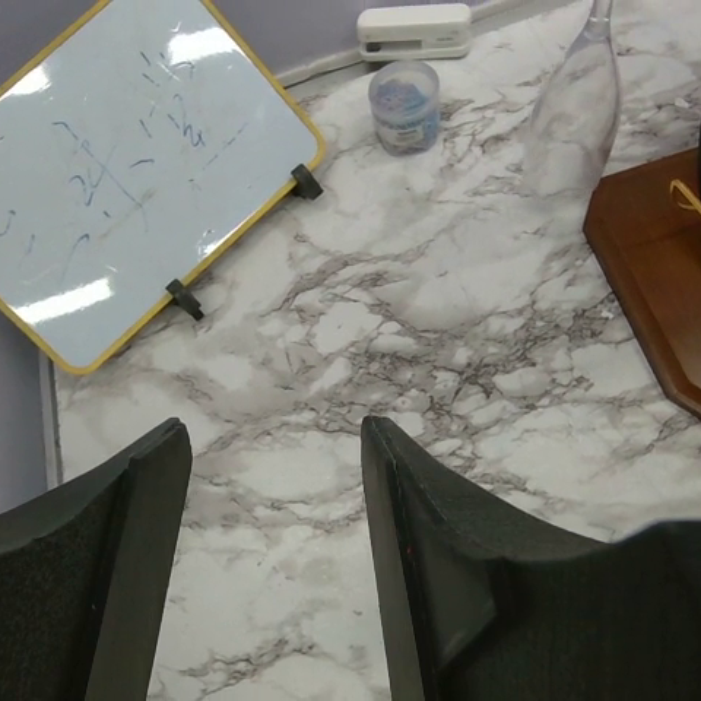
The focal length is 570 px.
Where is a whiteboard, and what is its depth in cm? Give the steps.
Position in the image: (94, 186)
Edges: (21, 70), (202, 269)
Size in the image = √((202 − 21)² + (269 − 70)²) = 269 px
Physical size ≈ 21.1 cm
Distance from the camera = focal length × physical size / size in the image = 570 × 21.1 / 269 = 44.7 cm
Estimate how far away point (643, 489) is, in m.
0.39
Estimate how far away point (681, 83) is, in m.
0.48
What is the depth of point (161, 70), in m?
0.47
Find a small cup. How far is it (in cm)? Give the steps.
Position in the image: (405, 86)
Edges: (403, 62), (403, 154)
Size in the image = 154 − 62 = 92 px
Physical size ≈ 7.5 cm
Distance from the camera = focal length × physical size / size in the image = 570 × 7.5 / 92 = 46.5 cm
